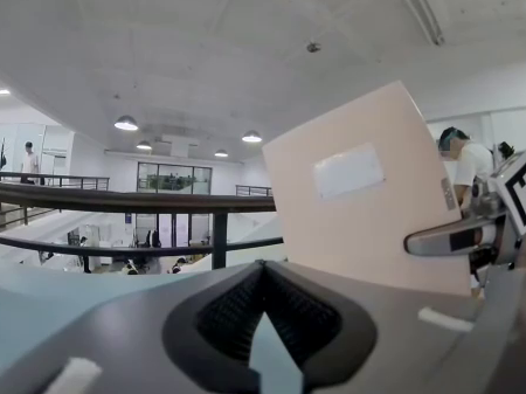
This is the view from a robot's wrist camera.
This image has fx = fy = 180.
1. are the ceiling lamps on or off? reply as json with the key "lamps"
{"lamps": "on"}
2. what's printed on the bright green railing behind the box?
the railing isn't bright green, it's dark, and no printing can be seen on it.
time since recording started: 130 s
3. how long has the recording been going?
130 seconds
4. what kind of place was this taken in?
a large indoor space with white walls
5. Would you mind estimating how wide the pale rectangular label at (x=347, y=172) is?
Approx. 5.5 centimeters
